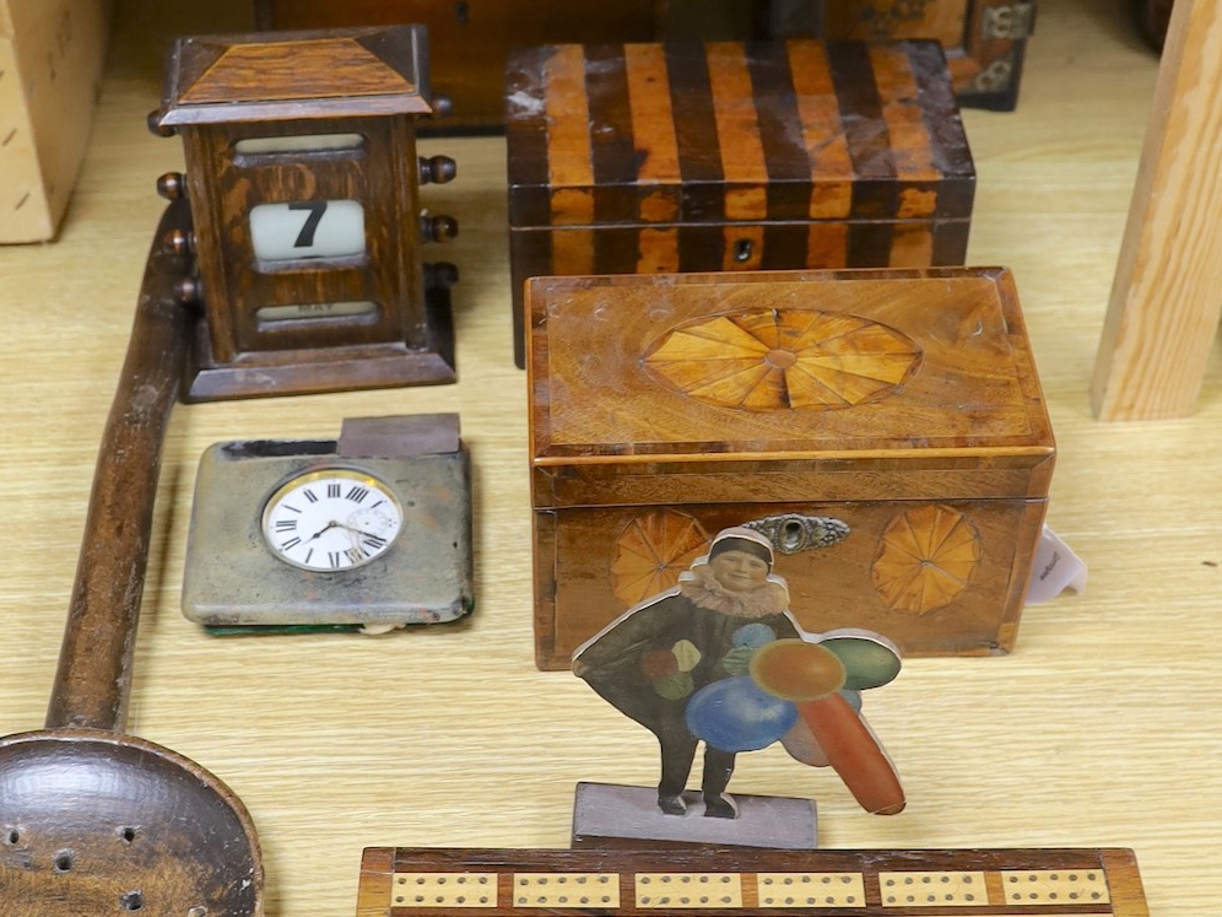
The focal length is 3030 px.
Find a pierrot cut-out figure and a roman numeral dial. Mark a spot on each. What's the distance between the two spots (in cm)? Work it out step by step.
Pierrot cut-out figure: at (742, 678), depth ≈ 99.4 cm
Roman numeral dial: at (331, 521), depth ≈ 113.6 cm
Offset in the image plane ≈ 15.2 cm
Depth offset = 113.6 - 99.4 = 14.2 cm
Distance = √(offset in the image plane² + depth offset²) = √(15.2² + 14.2²) = 20.8 cm
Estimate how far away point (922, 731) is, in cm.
108.2
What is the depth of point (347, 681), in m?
1.103
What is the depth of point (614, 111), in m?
1.198
